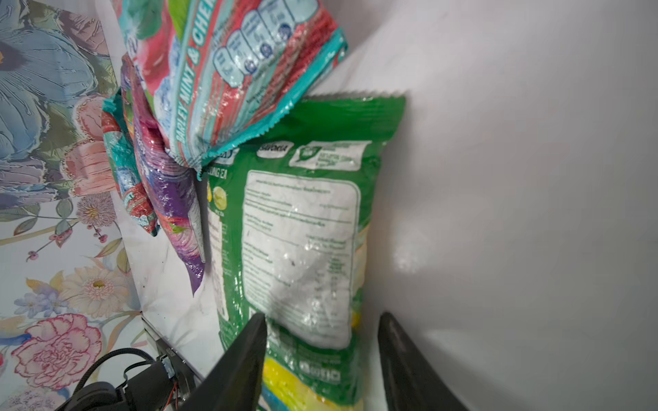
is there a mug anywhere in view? No, no mug in view.
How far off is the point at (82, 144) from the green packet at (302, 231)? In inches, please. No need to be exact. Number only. 15
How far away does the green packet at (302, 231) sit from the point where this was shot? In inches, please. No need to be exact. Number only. 3
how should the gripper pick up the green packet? Pinch it gently across its sides so the soft packaging doesn't get crushed or torn.
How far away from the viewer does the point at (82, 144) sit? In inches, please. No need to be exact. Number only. 11
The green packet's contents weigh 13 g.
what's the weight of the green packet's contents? The green packet's contents weigh 13 g.
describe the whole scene Several colorful sealed packets lie on a plain pale surface, including a green one with a white printed label near two dark gripper fingers. A floral-patterned material runs along the left side, and a dark device with a cable is at the lower left.
